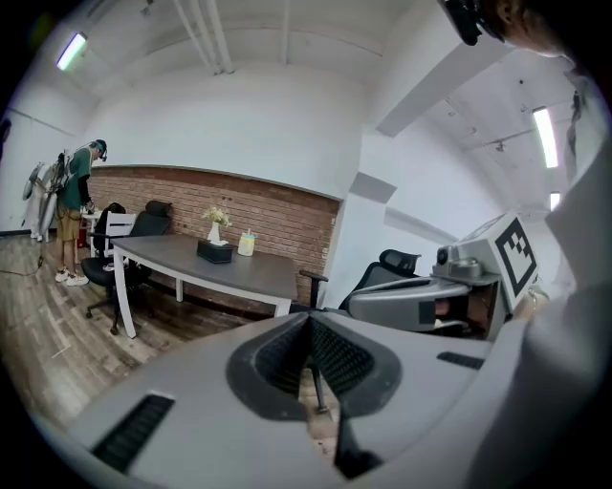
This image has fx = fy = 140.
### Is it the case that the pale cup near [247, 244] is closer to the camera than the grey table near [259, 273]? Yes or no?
No.

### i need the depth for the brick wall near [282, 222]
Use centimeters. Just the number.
137.3

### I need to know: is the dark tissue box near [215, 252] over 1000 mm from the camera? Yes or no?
No.

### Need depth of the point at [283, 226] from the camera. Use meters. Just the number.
1.378

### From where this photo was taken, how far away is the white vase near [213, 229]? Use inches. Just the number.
43.7

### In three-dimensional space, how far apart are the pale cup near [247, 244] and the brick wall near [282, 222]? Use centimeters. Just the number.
43.8

